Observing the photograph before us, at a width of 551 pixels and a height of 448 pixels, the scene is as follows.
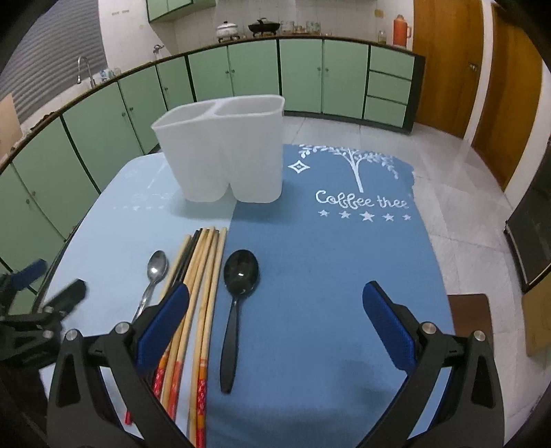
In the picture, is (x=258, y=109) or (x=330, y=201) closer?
(x=258, y=109)

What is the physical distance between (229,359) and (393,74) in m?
1.911

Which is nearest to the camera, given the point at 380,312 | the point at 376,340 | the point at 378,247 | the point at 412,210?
the point at 380,312

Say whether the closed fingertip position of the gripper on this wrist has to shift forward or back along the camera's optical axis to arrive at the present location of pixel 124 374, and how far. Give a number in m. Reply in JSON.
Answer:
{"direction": "back", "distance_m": 0.090}

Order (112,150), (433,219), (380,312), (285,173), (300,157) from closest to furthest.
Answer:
(380,312), (285,173), (300,157), (433,219), (112,150)

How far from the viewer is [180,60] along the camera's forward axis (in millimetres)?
1404

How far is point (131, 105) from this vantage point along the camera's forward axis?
1.106m

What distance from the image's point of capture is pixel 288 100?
5.425ft

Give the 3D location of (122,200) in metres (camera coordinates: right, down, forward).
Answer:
(-0.276, -0.044, 0.305)

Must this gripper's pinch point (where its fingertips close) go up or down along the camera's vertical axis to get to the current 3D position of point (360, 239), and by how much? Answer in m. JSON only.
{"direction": "up", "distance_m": 0.021}

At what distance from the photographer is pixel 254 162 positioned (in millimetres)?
223

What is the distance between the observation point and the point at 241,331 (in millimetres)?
171

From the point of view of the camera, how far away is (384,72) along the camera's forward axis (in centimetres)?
117.6

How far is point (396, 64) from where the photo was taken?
1.076 meters

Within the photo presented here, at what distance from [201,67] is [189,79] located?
0.639 ft

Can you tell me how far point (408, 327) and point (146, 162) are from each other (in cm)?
48.8

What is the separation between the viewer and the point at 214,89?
1705 mm

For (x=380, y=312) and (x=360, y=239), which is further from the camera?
(x=360, y=239)

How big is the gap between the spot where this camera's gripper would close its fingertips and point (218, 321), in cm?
8.9

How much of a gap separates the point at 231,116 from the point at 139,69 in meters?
1.735

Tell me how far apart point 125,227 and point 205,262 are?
0.534ft

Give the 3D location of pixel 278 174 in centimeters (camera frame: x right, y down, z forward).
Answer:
(0.3, -6.1, 24.8)

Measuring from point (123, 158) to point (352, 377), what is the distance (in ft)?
5.690

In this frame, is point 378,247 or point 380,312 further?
point 378,247

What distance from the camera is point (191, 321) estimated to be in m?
0.176

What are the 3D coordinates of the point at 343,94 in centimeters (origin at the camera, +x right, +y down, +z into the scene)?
(56.6, -109.2, 146.0)

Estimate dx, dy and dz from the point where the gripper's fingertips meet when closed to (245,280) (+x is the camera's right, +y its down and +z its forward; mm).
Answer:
(-29, 15, 63)
